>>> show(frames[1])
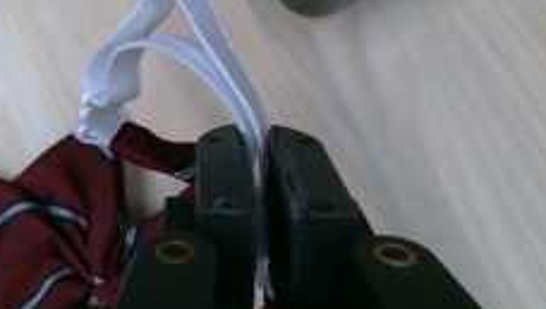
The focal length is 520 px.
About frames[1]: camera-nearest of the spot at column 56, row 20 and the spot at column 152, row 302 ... The spot at column 152, row 302.
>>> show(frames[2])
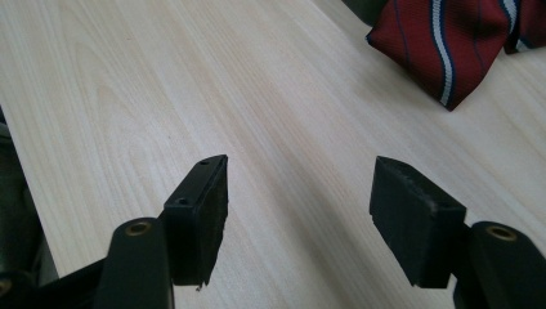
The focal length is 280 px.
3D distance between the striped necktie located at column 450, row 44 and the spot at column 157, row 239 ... 152 mm.
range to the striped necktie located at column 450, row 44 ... 135 mm.
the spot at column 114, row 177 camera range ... 169 mm.
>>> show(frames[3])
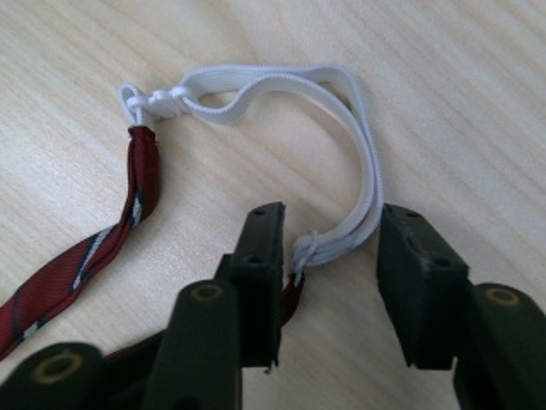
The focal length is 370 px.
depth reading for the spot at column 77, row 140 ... 119 mm.
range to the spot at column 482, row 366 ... 59 mm.
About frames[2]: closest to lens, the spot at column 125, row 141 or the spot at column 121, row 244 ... The spot at column 121, row 244.
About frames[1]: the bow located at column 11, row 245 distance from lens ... 196 mm.
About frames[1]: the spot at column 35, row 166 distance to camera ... 203 mm.
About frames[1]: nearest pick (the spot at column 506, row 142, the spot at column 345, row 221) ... The spot at column 345, row 221.
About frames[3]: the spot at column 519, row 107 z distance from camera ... 109 mm.
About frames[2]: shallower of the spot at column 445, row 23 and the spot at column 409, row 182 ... The spot at column 409, row 182.
